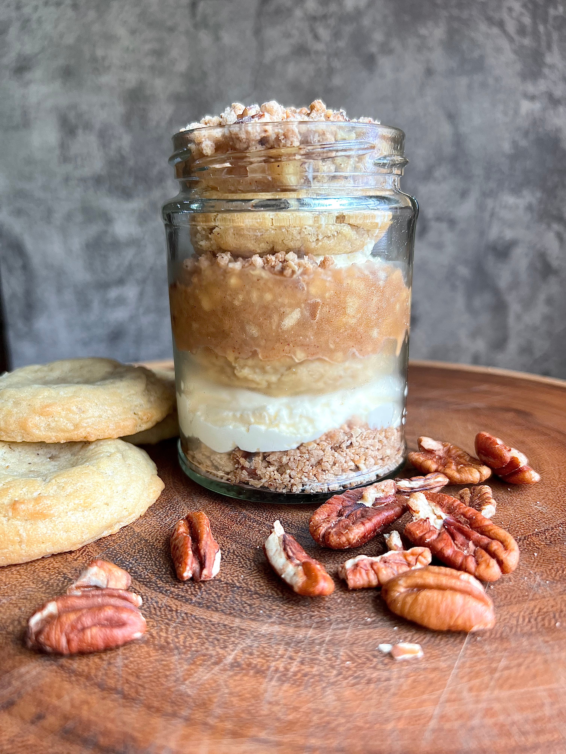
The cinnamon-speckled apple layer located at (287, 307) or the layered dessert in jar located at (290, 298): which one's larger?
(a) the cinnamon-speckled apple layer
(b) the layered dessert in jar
b
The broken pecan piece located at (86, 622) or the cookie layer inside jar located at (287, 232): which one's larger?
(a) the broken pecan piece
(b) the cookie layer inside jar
b
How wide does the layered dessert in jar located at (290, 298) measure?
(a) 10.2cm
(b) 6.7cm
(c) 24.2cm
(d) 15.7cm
b
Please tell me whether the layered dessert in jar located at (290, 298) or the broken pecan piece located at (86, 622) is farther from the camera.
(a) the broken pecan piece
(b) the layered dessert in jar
b
